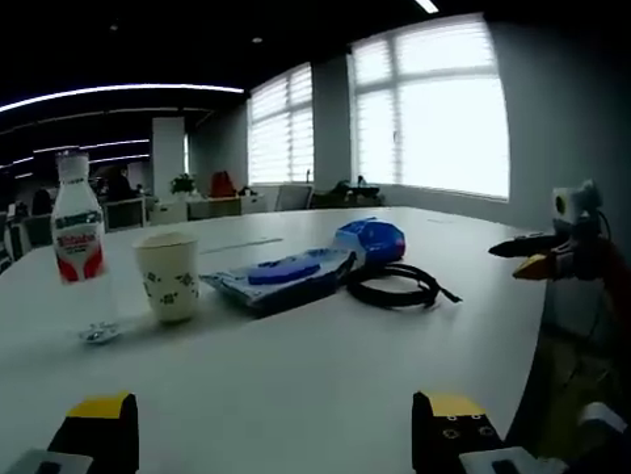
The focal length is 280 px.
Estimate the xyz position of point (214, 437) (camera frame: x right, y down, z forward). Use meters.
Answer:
(-0.054, 0.113, 0.119)

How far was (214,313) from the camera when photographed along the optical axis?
275mm

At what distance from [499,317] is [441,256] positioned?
0.893 feet

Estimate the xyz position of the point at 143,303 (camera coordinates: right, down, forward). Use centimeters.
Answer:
(-20.7, 7.8, 28.3)

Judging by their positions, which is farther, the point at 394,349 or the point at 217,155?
the point at 217,155

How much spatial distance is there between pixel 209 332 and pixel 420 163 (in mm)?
2395

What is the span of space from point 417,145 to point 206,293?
93.48 inches

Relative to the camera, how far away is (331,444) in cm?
12.2

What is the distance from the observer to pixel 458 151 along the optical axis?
6.417 feet

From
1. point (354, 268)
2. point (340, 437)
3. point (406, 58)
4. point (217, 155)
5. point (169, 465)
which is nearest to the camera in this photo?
point (169, 465)

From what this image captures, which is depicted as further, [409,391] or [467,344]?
[467,344]

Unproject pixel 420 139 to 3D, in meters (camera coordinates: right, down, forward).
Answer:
(0.934, -0.860, 2.221)

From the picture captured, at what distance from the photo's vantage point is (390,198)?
2513mm

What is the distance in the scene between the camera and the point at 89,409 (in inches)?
2.31

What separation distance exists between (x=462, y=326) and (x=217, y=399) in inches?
9.63

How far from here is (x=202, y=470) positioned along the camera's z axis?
0.309 ft

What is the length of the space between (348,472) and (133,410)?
107mm

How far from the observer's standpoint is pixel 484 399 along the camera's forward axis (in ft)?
0.477

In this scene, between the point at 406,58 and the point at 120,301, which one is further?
the point at 406,58

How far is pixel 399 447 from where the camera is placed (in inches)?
4.62

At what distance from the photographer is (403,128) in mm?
2339

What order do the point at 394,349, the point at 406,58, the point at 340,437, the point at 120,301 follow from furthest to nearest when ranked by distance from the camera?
the point at 406,58 → the point at 120,301 → the point at 394,349 → the point at 340,437

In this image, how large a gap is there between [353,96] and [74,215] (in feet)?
9.916
